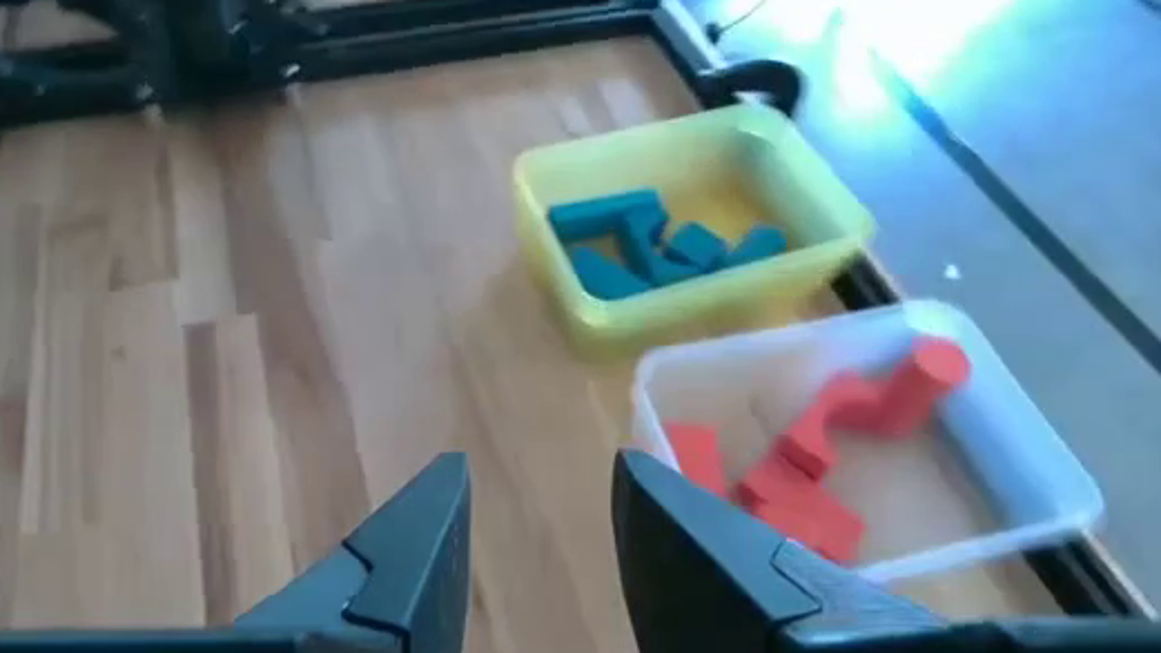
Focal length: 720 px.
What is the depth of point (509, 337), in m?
0.445
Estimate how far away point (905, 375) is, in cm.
37.6
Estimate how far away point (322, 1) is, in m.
0.638
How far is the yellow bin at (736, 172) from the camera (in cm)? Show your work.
Real size ≈ 13.6 cm
Opposite edges: (673, 121), (716, 324)
Size in pixels = √((716 − 673)² + (324 − 121)²) = 208 px
Distance = focal length × real size ÷ size in pixels = 720 × 13.6 ÷ 208 = 47.1 cm
